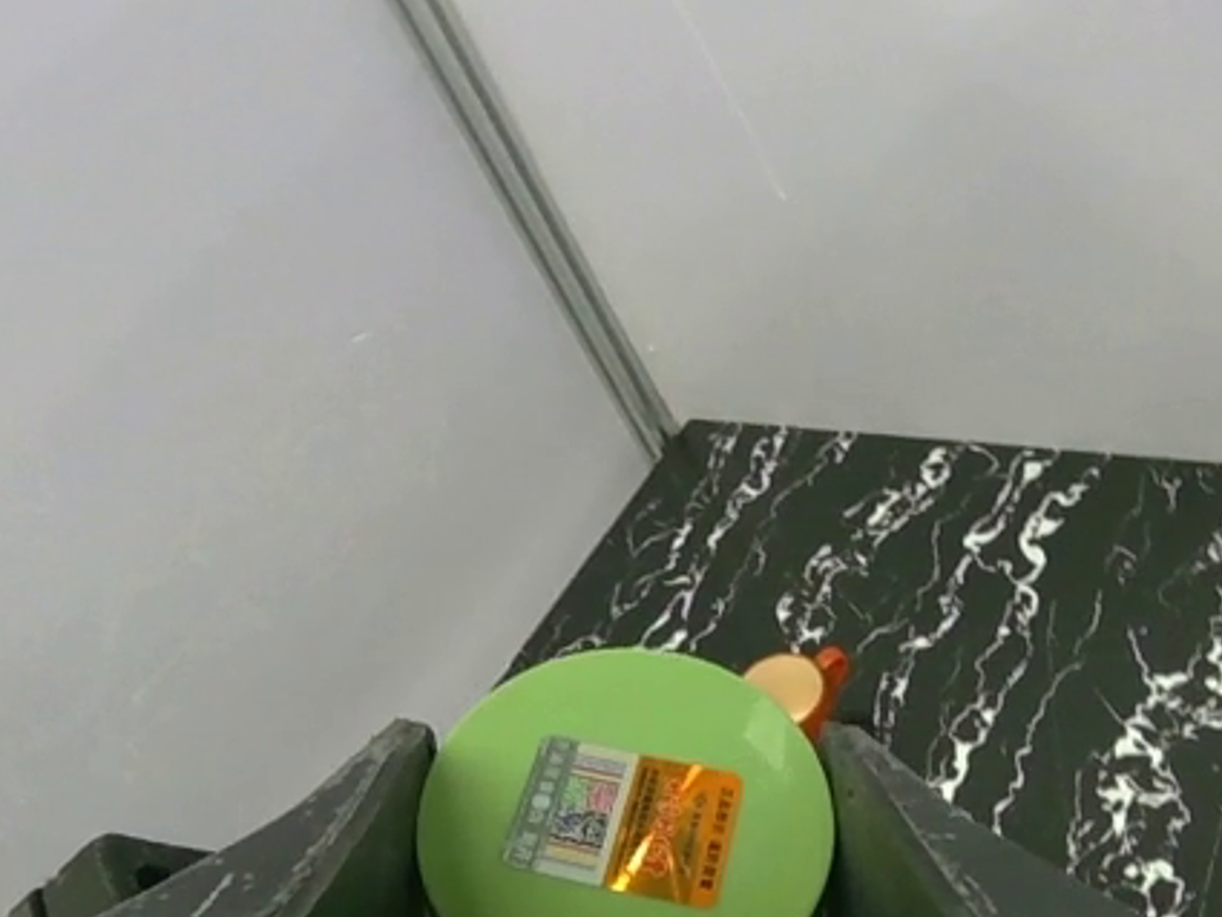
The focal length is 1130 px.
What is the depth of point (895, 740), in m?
0.736
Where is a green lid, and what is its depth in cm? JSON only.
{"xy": [625, 814], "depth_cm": 12.8}
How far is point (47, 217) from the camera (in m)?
0.662
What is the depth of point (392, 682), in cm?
90.6
